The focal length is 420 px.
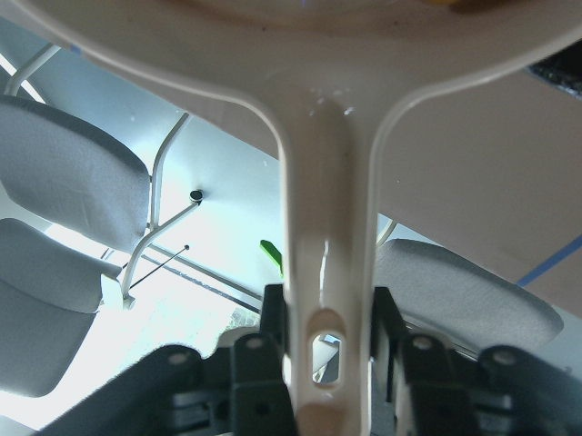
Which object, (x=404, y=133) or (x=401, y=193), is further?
(x=401, y=193)

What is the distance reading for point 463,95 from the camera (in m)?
0.311

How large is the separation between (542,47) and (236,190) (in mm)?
1779

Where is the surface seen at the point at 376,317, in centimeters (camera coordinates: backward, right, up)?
(-13.4, 2.6, -3.2)

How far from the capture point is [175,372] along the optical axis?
9.6cm

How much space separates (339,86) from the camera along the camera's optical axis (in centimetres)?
13.5

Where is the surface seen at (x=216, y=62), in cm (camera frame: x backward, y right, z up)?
(-13.7, -2.5, 5.0)

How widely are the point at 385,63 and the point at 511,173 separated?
249 mm

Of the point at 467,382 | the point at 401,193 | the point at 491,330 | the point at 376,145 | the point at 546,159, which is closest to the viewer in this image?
the point at 467,382

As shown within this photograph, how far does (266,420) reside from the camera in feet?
0.258

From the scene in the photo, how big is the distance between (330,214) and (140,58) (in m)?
0.076

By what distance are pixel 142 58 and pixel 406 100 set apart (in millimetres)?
82

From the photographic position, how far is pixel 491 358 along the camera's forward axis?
0.101m

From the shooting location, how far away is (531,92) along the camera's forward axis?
0.966ft

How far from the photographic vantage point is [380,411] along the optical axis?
0.181 m

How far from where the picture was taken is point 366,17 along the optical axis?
146mm

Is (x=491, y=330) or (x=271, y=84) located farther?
(x=491, y=330)

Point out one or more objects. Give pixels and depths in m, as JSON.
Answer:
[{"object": "white dustpan", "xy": [322, 227], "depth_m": 0.136}]
